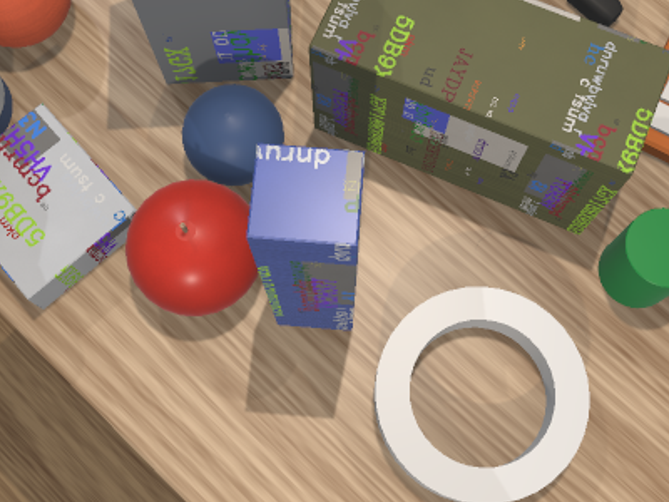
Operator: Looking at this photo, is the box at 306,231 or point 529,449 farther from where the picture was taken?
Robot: point 529,449
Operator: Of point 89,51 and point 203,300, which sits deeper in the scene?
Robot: point 89,51
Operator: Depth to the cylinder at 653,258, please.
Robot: 49 centimetres
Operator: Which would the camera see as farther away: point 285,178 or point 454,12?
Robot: point 454,12
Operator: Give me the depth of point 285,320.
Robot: 52 centimetres
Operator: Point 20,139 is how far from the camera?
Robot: 53 centimetres
